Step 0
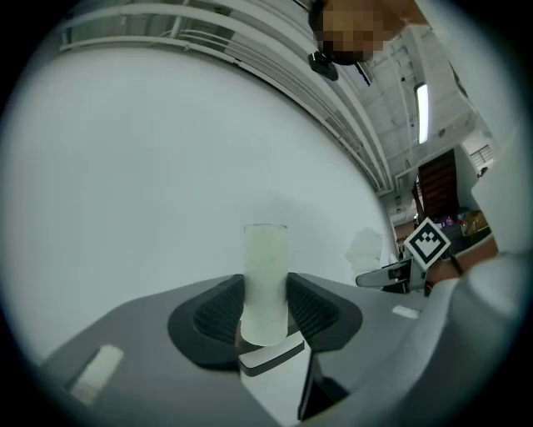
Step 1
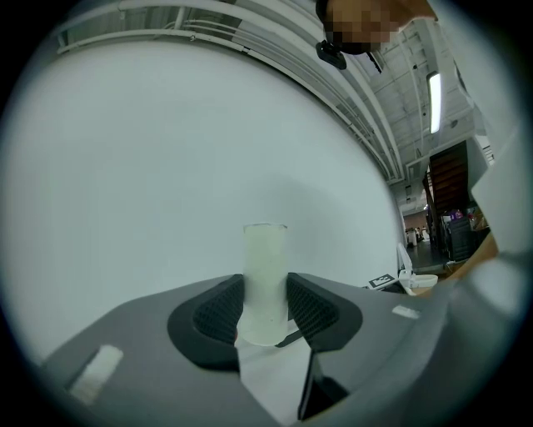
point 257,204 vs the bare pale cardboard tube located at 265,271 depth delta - 25 cm
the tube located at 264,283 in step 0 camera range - 10 cm
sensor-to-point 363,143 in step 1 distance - 156 cm
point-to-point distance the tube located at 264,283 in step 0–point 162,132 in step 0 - 46 cm
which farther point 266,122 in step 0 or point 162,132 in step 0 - point 266,122 in step 0
